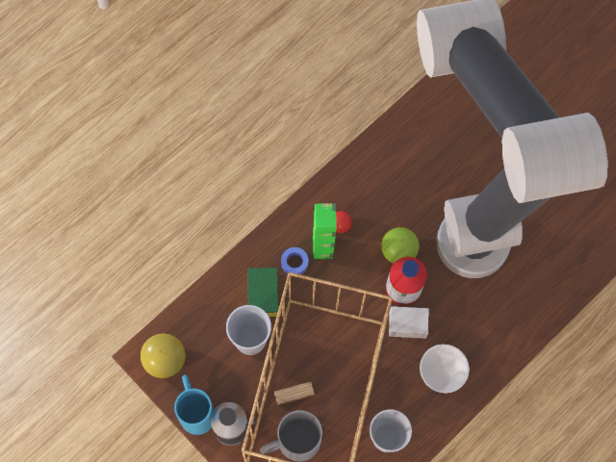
Depth of the cup located at (x=248, y=328) from the viewer?
A) 1.06 meters
B) 2.26 meters
-> B)
Depth of the surface at (x=476, y=121) from the viewer?
A) 2.40 meters
B) 5.18 meters
-> A)
Depth of the surface at (x=418, y=333) from the viewer?
A) 2.22 meters
B) 3.16 meters
-> A)
Depth of the bottle located at (x=229, y=423) from the viewer?
A) 1.31 meters
B) 2.06 meters
-> B)
